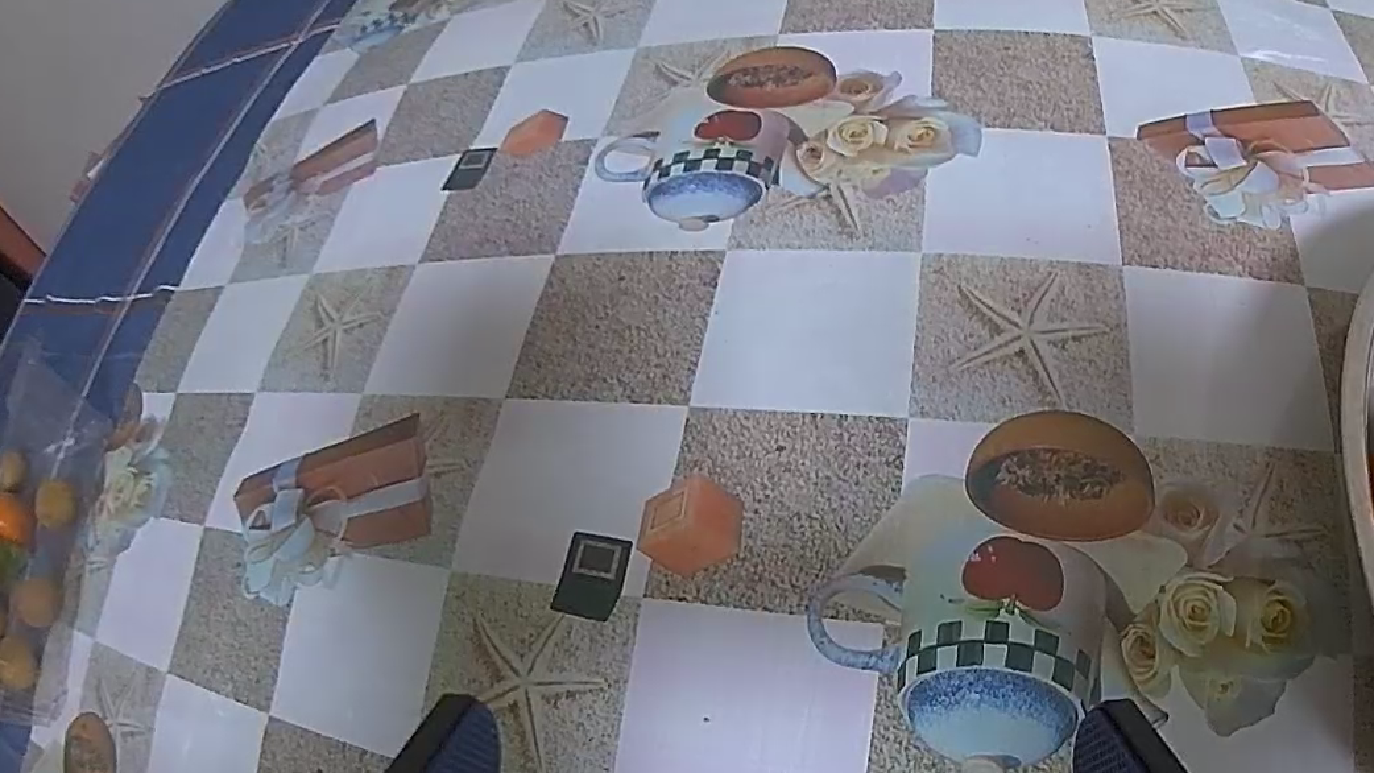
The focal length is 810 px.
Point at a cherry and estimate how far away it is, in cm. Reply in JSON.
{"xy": [1002, 570], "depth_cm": 20.4}
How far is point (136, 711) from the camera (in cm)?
23.7
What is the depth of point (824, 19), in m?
0.309
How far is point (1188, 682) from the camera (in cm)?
18.3
